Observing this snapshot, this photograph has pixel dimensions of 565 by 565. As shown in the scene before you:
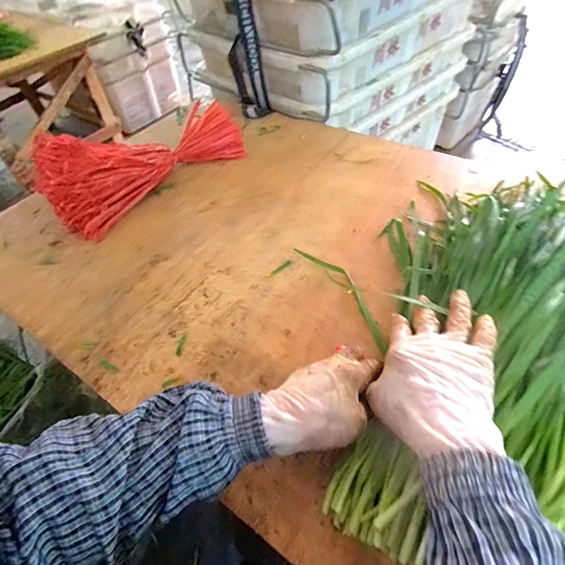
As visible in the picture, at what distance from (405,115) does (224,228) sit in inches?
28.29

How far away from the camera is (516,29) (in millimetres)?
1260

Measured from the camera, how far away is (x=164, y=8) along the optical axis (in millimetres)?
1581

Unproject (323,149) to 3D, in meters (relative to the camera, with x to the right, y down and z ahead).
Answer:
(0.074, -0.239, 0.652)

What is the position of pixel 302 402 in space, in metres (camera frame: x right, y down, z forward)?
(0.015, 0.091, 0.276)

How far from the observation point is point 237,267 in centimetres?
48.8

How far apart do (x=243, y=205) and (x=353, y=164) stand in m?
0.207

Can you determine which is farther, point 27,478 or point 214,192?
point 214,192

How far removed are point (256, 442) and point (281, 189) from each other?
419 millimetres

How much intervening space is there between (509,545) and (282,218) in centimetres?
43.9

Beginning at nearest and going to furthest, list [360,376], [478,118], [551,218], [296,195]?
[360,376]
[551,218]
[296,195]
[478,118]

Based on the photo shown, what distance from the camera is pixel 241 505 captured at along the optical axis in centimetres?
30.5

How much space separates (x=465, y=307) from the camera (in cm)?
32.6

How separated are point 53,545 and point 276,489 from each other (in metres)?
0.163

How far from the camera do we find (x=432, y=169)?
23.37 inches

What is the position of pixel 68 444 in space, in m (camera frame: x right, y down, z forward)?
(-0.148, 0.112, 0.252)

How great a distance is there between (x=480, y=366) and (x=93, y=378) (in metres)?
0.373

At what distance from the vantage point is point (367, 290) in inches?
17.29

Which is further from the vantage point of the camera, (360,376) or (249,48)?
(249,48)

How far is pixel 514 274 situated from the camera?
13.82 inches

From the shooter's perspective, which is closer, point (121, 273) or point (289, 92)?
point (121, 273)

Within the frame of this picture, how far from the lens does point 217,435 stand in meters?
0.252

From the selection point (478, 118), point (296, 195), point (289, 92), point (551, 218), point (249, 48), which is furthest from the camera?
point (478, 118)
